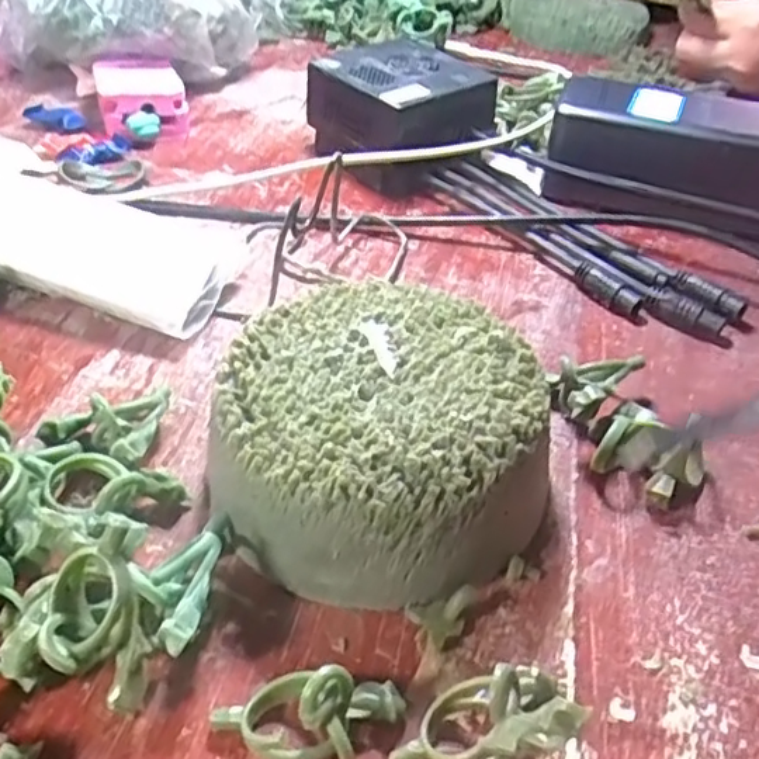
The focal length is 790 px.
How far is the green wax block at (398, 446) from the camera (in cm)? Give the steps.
Endpoints: (208, 446), (550, 446)
Physical size ≈ 10.9 cm
Size in pixels = 550 - 208 = 342 px
Distance from the camera = focal length · physical size / size in pixels = 790 · 10.9 / 342 = 25.2 cm
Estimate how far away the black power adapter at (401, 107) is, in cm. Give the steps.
Endpoints: (306, 113), (495, 113)
Physical size ≈ 10.2 cm
Size in pixels = 495 - 306 = 189 px
Distance from the camera = focal length · physical size / size in pixels = 790 · 10.2 / 189 = 42.6 cm
